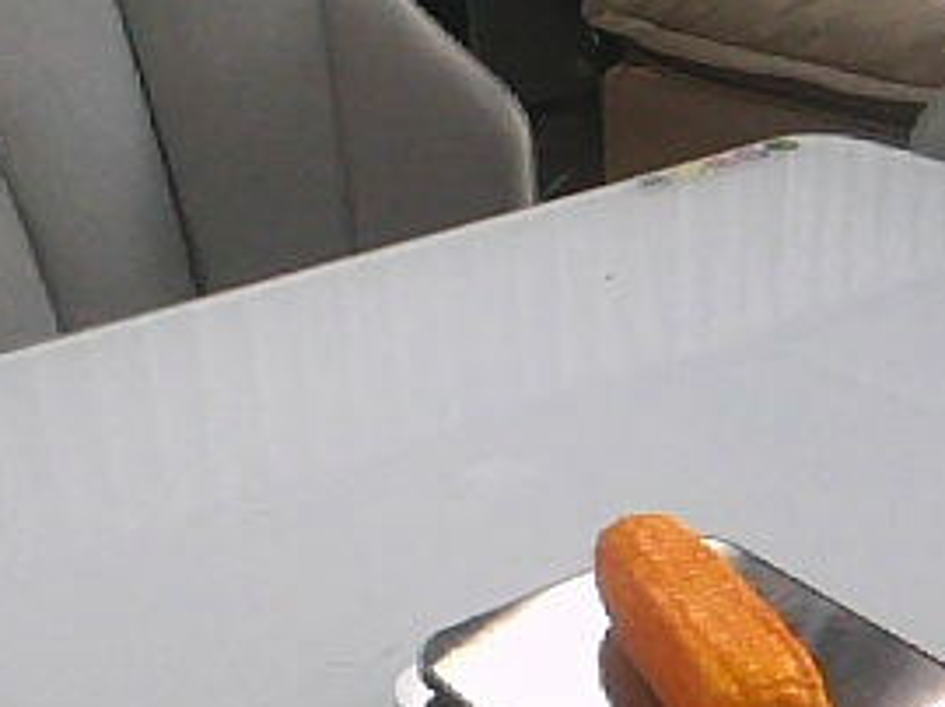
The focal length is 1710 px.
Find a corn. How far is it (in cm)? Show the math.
Pixel: (705, 635)
Edge pixels: (653, 688), (771, 606)
Size in pixels = √((771 - 653)² + (688 - 606)²) = 144 px
Physical size ≈ 4.3 cm
Distance from the camera = focal length × physical size / size in pixels = 1710 × 4.3 / 144 = 51.1 cm
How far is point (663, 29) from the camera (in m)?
1.940
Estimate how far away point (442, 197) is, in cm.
127.9
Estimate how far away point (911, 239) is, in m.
1.013
